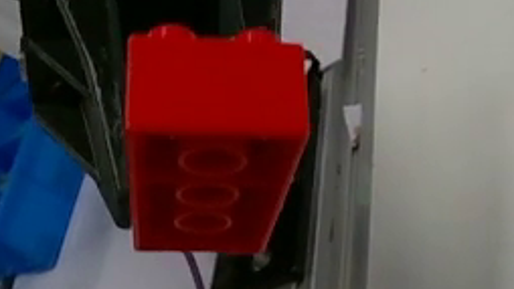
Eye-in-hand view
The red lego — how wide is it in reality?
=> 3.1 cm
